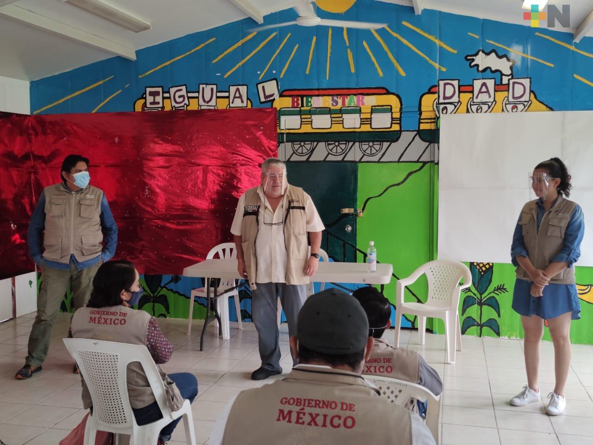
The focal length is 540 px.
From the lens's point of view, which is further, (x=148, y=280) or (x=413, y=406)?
(x=148, y=280)

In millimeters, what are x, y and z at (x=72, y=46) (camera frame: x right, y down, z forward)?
(-2131, -1677, 5133)

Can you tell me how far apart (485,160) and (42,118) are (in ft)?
14.8

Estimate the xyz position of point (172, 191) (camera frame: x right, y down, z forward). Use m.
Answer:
(-1.27, -0.32, 5.53)

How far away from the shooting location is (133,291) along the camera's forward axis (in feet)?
8.04

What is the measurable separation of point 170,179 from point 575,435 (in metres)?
4.14

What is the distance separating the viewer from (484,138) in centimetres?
484

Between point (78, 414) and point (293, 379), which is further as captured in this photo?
point (78, 414)

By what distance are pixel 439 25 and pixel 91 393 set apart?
4238 millimetres

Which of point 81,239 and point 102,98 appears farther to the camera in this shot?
point 102,98

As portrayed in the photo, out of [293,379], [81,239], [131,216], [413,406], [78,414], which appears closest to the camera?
[293,379]

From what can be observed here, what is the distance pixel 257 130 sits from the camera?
17.4 ft

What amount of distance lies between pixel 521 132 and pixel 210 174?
295cm

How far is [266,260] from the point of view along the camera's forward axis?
3.72 meters

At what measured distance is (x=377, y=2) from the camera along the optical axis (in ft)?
16.5

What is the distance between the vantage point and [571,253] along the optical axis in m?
3.07

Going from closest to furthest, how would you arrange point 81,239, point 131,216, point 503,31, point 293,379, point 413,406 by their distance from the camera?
point 293,379
point 413,406
point 81,239
point 503,31
point 131,216

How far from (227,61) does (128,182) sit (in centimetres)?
160

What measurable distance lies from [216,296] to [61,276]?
1319 millimetres

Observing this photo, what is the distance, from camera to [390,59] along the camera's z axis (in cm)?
502

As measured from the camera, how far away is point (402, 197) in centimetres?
509

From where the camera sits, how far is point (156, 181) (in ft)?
18.2

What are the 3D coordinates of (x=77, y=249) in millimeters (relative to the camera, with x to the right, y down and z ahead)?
(-1626, 201, 4008)
